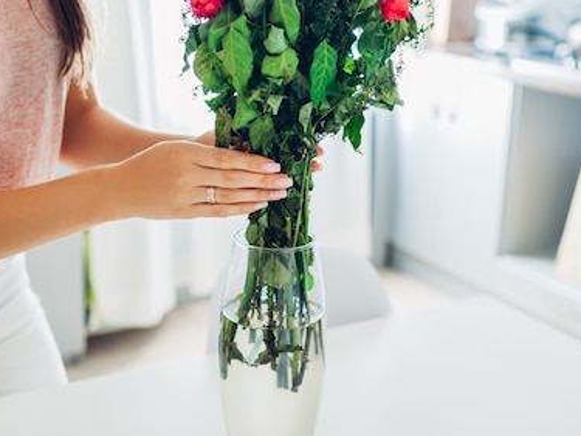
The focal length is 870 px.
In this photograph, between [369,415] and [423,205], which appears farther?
[423,205]

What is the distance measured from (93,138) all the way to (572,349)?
726mm

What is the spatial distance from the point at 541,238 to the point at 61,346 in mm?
1672

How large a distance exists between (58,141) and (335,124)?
0.55 m

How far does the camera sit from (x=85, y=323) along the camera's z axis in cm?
277

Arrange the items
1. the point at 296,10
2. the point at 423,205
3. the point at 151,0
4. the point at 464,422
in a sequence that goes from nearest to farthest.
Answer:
the point at 296,10 < the point at 464,422 < the point at 151,0 < the point at 423,205

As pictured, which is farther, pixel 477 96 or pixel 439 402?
pixel 477 96

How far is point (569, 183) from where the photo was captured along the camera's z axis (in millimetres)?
3079

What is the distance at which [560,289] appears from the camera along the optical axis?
9.25 feet

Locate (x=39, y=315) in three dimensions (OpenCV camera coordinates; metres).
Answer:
(-0.35, 0.14, 1.21)

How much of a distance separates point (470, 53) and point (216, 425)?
2.35 m

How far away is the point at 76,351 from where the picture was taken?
2633mm

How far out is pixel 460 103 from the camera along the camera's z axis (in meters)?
3.03

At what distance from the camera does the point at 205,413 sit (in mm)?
1005

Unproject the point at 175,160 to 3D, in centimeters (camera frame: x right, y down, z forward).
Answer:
(-11, -6, 84)

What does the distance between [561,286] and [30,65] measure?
2.16 m

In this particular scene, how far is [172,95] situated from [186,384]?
1.89 m

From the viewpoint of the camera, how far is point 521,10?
309cm

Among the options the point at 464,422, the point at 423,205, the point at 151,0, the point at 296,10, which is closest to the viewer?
the point at 296,10

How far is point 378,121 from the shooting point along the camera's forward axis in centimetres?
341

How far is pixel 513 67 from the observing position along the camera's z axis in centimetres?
281

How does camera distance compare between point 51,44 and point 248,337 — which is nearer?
point 248,337

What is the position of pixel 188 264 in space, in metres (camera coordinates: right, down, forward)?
(-0.38, 0.17, 3.20)
